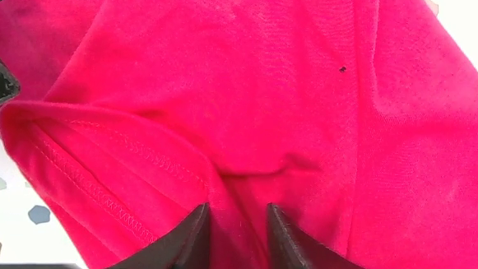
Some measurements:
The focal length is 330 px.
- Distance from the jaw tips to the cloth at (314, 94) along the approach axis?
- Roughly 2.8cm
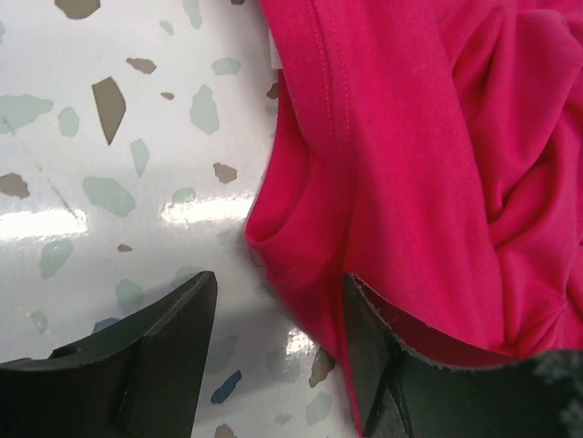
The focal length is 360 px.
- Distance from the jaw tips to the cloth at (424, 175) along the approach axis?
- Roughly 3.7cm
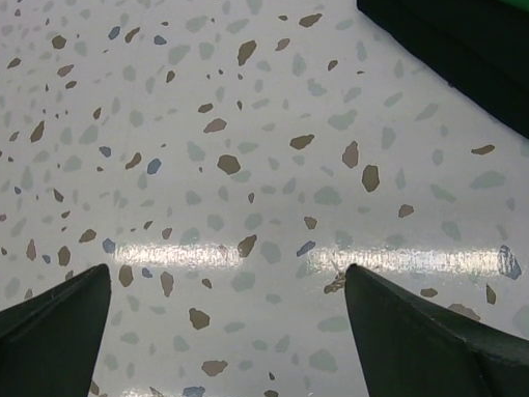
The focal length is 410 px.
- Distance from the jaw tips to the cloth at (493, 49) along the approach axis?
- Roughly 15.6cm
